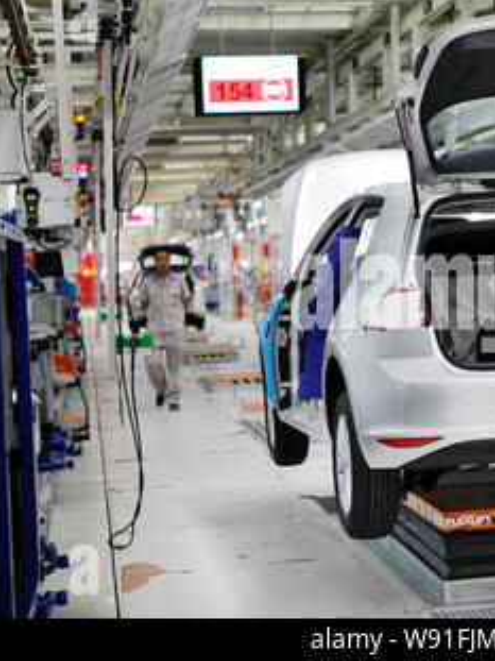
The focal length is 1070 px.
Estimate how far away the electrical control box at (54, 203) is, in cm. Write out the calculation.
Opposite edges: (48, 172), (48, 228)
Actual size ≈ 30.5 cm
Size in pixels = 228 - 172 = 56 px
Depth = focal length · actual size / size in pixels = 1070 · 30.5 / 56 = 582.8 cm
